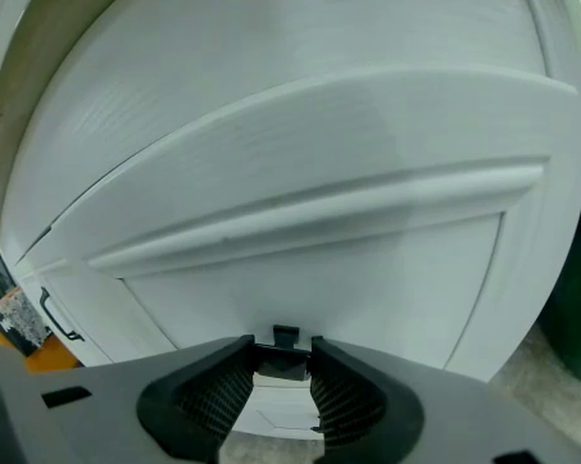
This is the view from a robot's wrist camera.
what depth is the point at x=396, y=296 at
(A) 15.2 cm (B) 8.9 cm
B

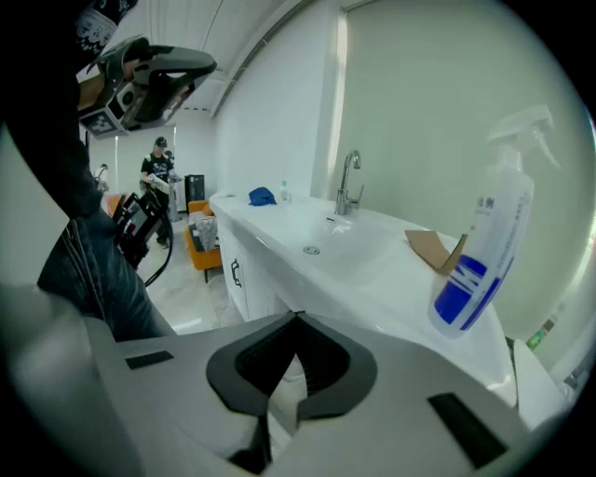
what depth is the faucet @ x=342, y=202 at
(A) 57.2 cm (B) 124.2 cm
A

